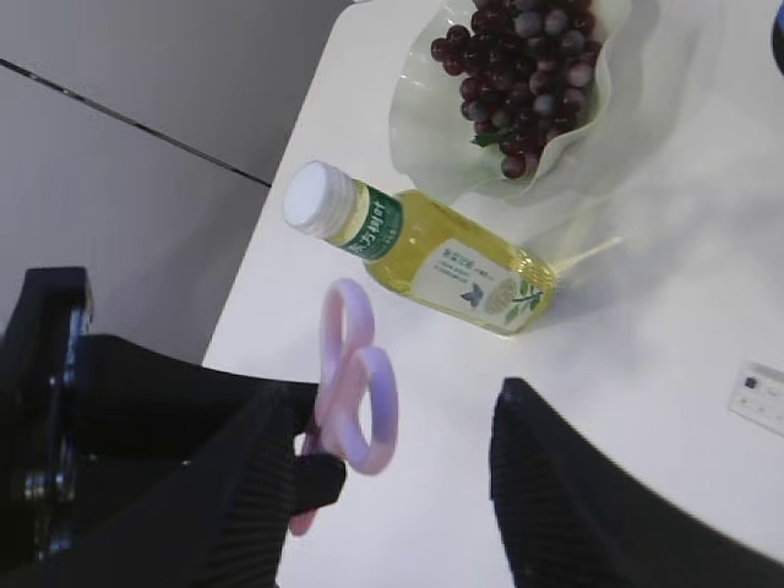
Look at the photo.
Query: How far is the pink-and-blue-handled scissors from where the fingertips are (centimeters)? Roughly is fine. Write numbers in words.
Result: Four centimetres
